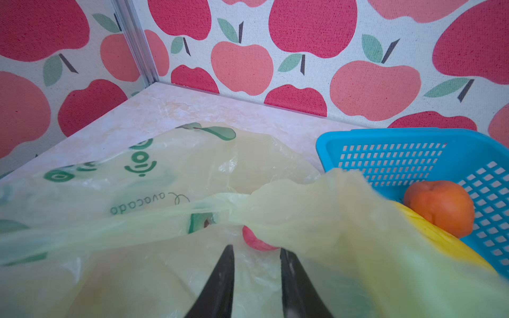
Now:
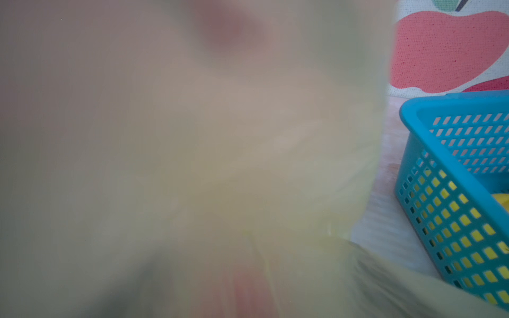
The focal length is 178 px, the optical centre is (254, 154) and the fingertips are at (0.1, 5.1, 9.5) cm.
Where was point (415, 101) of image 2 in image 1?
[327, 134]
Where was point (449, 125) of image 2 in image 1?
[354, 151]
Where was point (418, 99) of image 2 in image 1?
[329, 133]
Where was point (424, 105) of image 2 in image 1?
[334, 137]
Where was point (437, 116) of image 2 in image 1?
[344, 145]
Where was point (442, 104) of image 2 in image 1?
[348, 137]
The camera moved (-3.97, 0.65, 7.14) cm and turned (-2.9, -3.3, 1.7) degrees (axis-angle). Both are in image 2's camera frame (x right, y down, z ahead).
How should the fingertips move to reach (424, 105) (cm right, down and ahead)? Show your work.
In image 1: (334, 137)
Lens distortion: small
With the camera's turn undone = (334, 137) rotated by (2.9, 3.3, -1.7) degrees = (347, 125)
Parallax in x = 347 - 424 = -77 px
Pixels from centre = 347 - 254 = 93 px
Depth = (focal length * move right - pixels from centre * move ahead) / parallax = (178 * (-3.97) - 93 * 7.14) / (-77) = (-706.66 - 664.02) / (-77) = -1370.68 / (-77) = 17.8 cm
Right of the camera ≈ 17.0 cm
Down from the camera ≈ -4.5 cm
Offset = (right, down, depth) - fingertips = (17.0, -4.5, 17.8) - (0.1, 5.1, 9.5) = (16.9, -9.6, 8.3) cm
If I closed now, would that point be between the fingertips? no
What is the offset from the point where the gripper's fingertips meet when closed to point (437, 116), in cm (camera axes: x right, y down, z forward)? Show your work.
In image 1: (344, 145)
Lens distortion: small
With the camera's turn undone = (344, 145) rotated by (2.9, 3.3, -1.7) degrees = (357, 133)
Parallax in x = 357 - 437 = -80 px
Pixels from centre = 357 - 254 = 103 px
Depth = (focal length * move right - pixels from centre * move ahead) / parallax = (178 * (-3.97) - 103 * 7.14) / (-80) = (-706.66 - 735.42) / (-80) = -1442.08 / (-80) = 18.0 cm
Right of the camera ≈ 18.5 cm
Down from the camera ≈ -3.6 cm
Offset = (right, down, depth) - fingertips = (18.5, -3.6, 18.0) - (0.1, 5.1, 9.5) = (18.4, -8.7, 8.5) cm
If I closed now, would that point be between the fingertips? no
